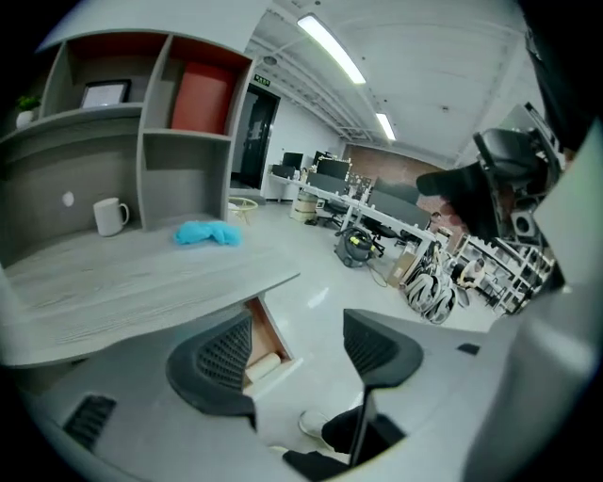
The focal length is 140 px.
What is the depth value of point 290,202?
423.5 cm

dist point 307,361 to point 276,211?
289.6 cm

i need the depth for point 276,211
317.4 cm

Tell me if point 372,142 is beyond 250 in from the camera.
no

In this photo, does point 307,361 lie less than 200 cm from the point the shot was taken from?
yes

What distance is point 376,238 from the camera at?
281.1 cm

